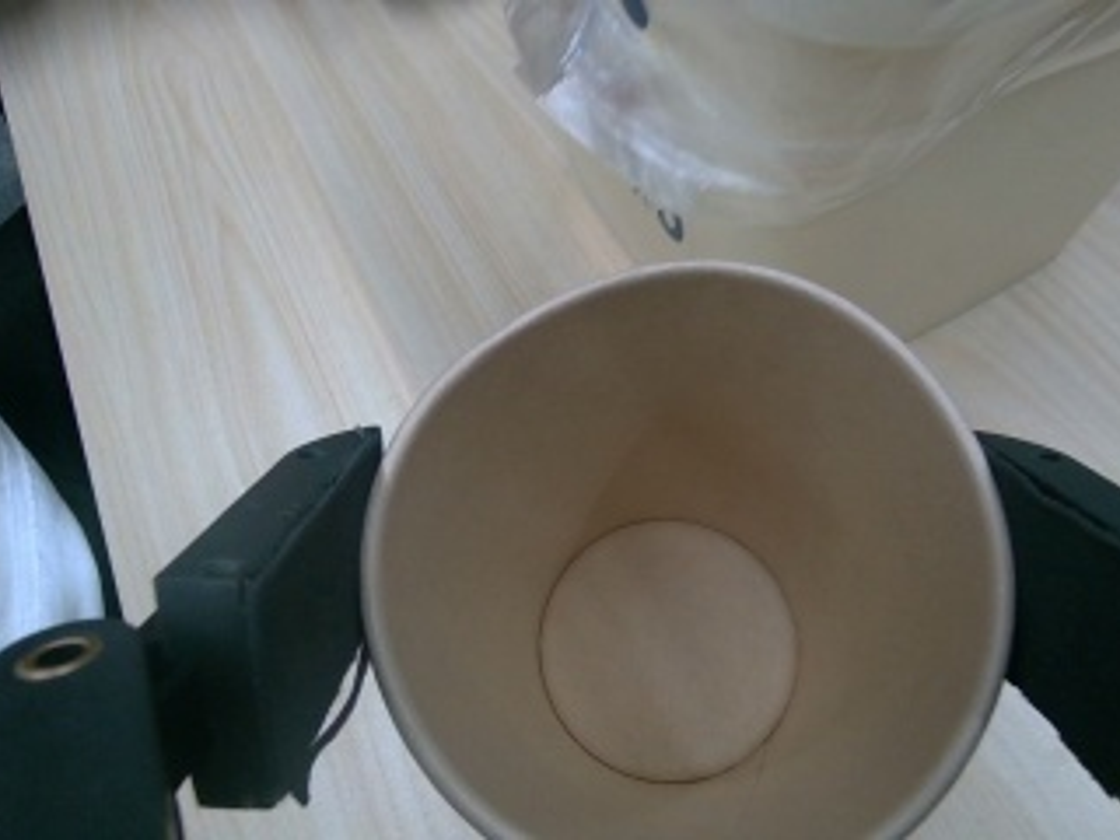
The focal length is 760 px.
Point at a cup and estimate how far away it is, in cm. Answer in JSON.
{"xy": [680, 579], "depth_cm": 15.2}
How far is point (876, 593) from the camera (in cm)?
10.1
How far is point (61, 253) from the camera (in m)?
0.287
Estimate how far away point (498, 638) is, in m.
0.117
